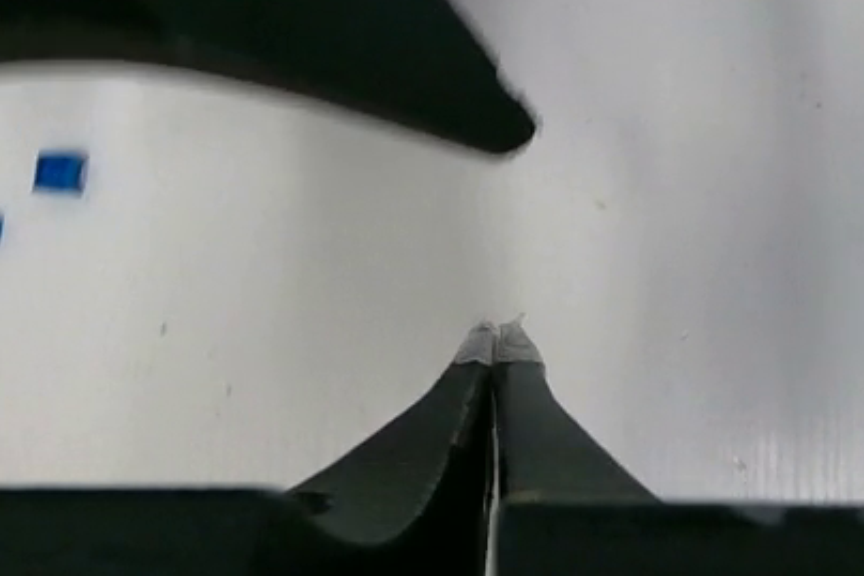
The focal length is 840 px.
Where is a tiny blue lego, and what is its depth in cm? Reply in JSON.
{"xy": [60, 168], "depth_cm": 34.1}
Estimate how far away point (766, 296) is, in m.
0.31
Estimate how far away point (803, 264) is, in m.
0.31
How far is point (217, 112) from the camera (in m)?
0.34
